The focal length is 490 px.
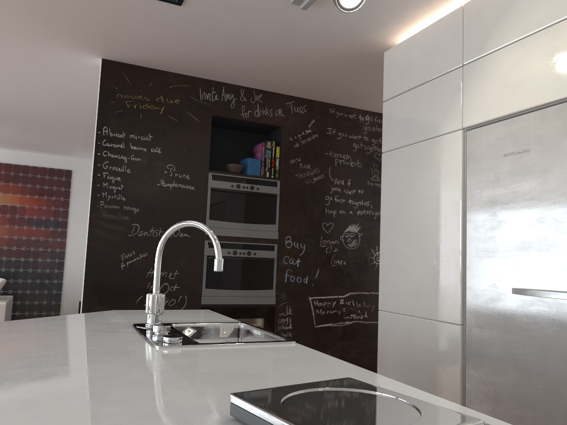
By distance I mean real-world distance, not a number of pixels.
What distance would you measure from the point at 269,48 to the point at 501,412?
2376 mm

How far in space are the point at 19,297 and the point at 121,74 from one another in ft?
14.7

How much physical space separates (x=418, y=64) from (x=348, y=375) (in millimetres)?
1987

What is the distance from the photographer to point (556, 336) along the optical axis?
182 cm

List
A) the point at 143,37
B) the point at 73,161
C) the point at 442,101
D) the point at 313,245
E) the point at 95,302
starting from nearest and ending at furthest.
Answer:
the point at 442,101 < the point at 143,37 < the point at 95,302 < the point at 313,245 < the point at 73,161

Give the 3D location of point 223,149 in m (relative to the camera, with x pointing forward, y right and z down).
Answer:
(4.05, -0.49, -0.52)

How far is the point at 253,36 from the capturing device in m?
2.96

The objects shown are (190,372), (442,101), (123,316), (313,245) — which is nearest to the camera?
(190,372)

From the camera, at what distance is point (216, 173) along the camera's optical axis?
3674 mm

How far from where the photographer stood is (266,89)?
3.88 meters

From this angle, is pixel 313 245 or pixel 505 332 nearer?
pixel 505 332

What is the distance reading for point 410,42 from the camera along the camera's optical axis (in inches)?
108

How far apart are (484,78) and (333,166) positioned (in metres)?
1.96

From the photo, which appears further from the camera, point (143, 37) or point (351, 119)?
point (351, 119)

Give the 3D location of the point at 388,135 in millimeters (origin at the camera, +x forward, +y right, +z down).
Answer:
(2850, 609, -448)

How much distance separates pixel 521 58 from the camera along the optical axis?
80.6 inches

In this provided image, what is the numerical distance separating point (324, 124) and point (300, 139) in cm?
27

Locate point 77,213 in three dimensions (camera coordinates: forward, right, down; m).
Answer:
(6.95, -2.92, 0.01)

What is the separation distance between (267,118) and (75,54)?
1.44m

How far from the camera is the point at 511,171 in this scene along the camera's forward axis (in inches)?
81.1

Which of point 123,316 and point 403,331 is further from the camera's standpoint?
point 403,331

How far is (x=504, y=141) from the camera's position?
211 cm

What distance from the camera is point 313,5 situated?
2571mm
